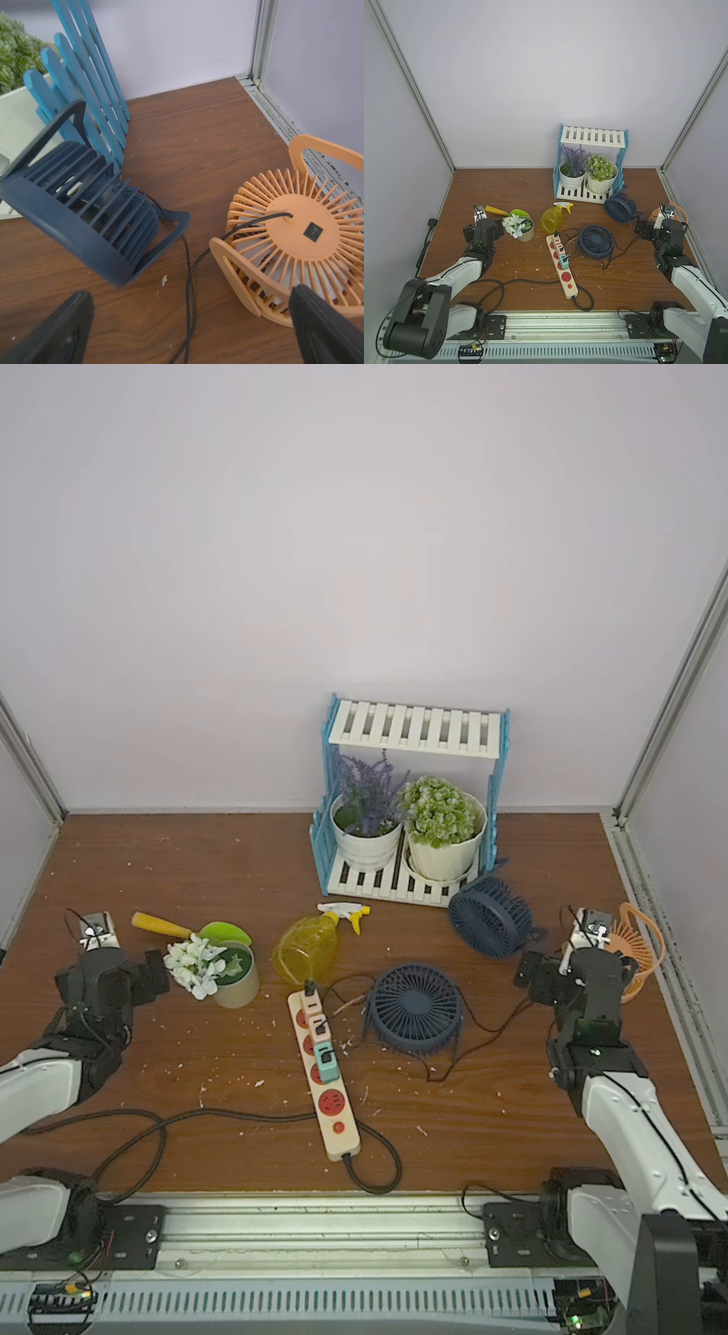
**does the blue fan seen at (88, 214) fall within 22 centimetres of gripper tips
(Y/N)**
Y.

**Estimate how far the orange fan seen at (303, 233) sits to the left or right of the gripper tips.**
9.6 centimetres right.

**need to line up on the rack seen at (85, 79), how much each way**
12.3 centimetres left and 8.4 centimetres up.

